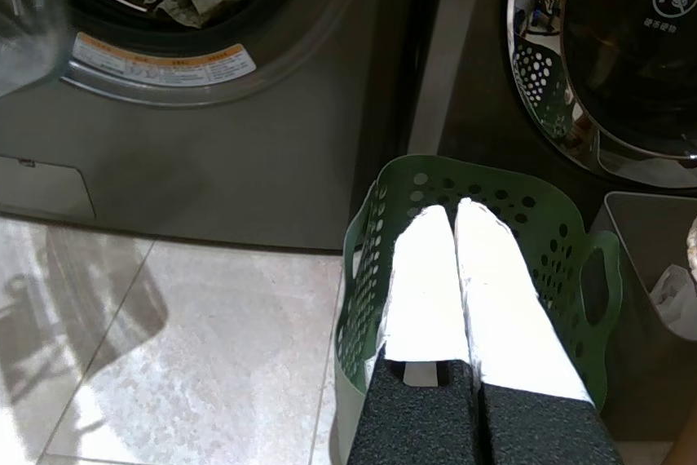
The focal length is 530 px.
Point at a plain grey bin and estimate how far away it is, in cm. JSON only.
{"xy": [658, 365], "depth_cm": 63.7}
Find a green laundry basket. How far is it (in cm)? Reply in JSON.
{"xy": [419, 181], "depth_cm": 73.6}
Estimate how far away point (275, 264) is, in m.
0.946
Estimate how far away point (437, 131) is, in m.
0.782
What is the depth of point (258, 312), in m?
0.867
